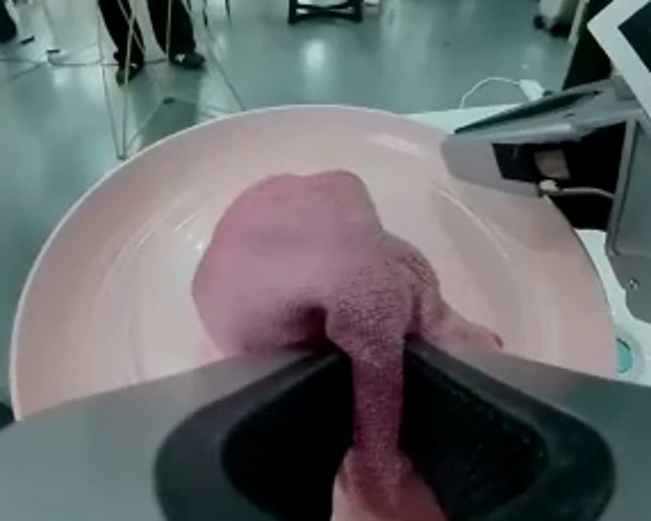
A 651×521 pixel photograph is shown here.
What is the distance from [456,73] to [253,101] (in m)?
0.977

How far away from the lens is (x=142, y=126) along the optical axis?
1.170m

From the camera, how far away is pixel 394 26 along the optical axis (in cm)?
187.8

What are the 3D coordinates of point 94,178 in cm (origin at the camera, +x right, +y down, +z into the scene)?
(-74.5, -22.5, 100.3)

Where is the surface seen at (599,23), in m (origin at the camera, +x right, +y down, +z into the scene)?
(0.087, -0.071, 0.071)

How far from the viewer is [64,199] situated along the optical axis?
968 mm

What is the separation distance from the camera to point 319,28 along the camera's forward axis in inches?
72.18

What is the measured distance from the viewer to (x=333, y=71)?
1419 millimetres

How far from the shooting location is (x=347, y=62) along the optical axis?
4.891ft

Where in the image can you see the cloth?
(308, 265)

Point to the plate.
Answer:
(126,253)

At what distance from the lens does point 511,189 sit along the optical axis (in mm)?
165

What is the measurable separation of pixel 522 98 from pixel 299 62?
1.082 metres

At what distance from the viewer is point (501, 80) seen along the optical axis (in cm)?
139.1
